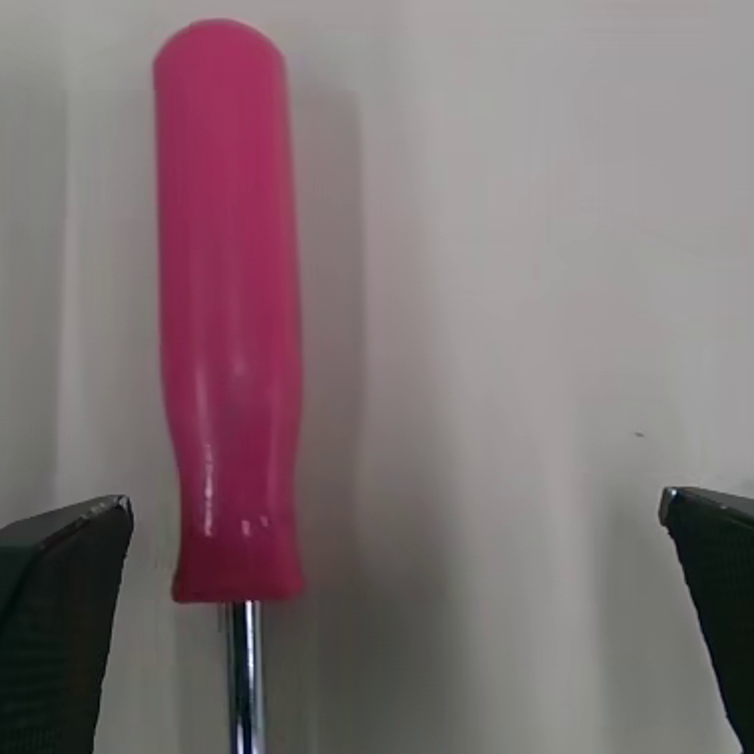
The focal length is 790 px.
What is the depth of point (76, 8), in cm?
14.0
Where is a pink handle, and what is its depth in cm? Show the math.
Position in the image: (226, 182)
Edges: (222, 20), (238, 601)
Size in the image = √((238 - 222)² + (601 - 20)²) = 581 px
True size ≈ 8.6 cm
Depth = focal length · true size / size in the image = 790 · 8.6 / 581 = 11.7 cm
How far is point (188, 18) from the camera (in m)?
0.139
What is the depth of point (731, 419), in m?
0.119
